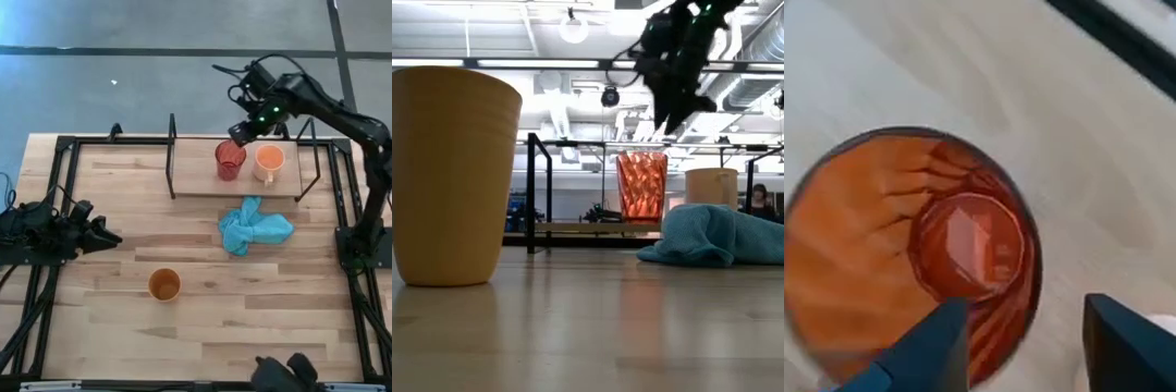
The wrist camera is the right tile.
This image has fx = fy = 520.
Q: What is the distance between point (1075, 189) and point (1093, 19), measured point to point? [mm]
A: About 89 mm, straight-line.
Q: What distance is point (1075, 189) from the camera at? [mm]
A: The camera is 272 mm from point (1075, 189).
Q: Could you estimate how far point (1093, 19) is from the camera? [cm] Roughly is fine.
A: 28 cm.
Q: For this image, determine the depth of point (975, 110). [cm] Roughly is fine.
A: Approximately 28 cm.
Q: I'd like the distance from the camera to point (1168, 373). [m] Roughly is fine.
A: Somewhere near 0.07 m.
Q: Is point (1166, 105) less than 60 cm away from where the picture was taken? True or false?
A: True.
